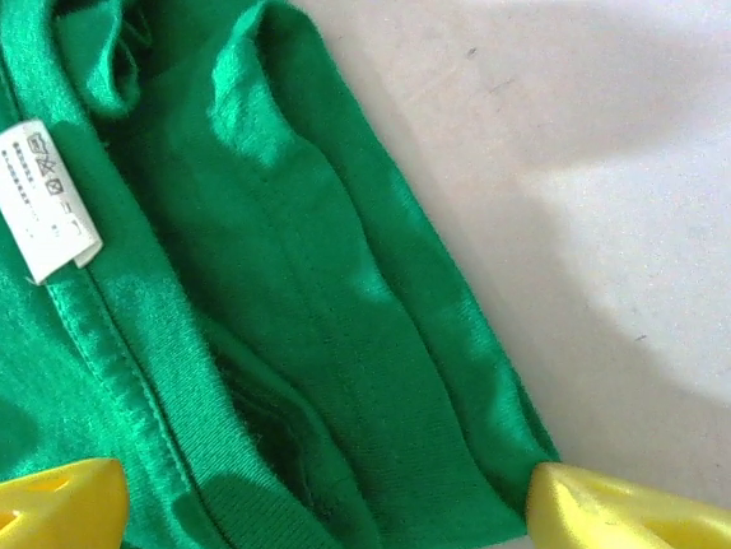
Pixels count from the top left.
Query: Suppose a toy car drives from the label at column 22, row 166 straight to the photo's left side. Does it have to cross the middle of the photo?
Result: no
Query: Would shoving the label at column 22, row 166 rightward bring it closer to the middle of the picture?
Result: yes
